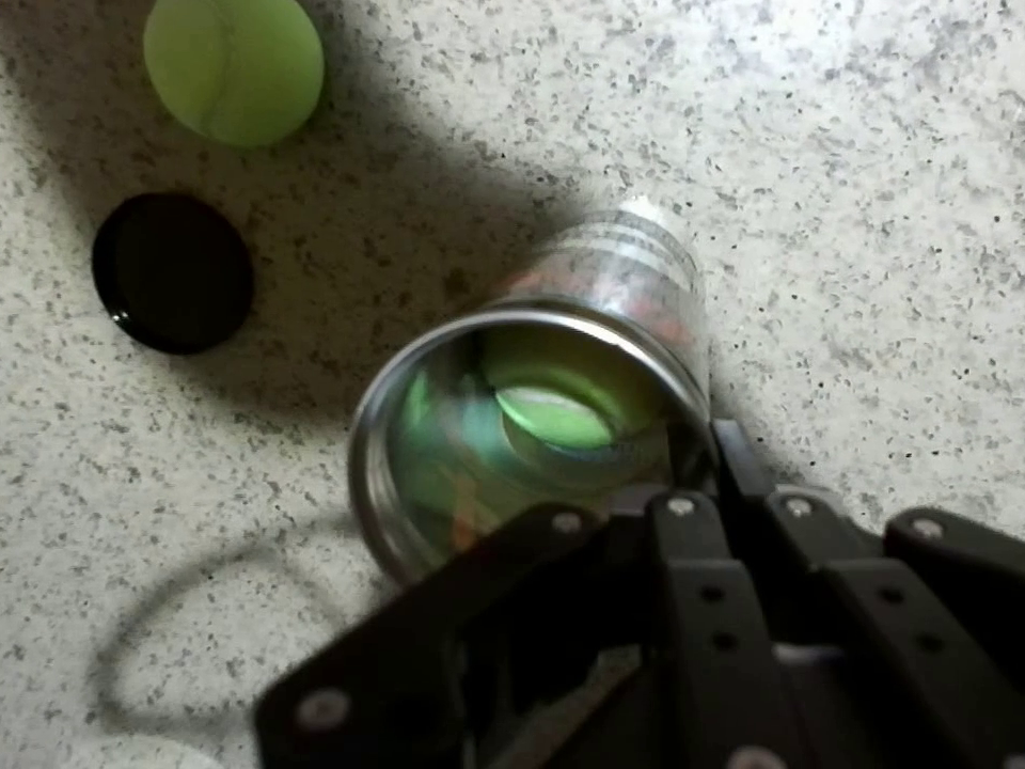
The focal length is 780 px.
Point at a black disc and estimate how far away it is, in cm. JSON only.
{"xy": [173, 275], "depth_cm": 37.6}
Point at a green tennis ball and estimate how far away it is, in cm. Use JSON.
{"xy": [234, 71], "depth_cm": 29.6}
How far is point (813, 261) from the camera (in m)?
0.351
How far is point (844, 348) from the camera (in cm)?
36.1
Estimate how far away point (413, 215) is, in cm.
36.6
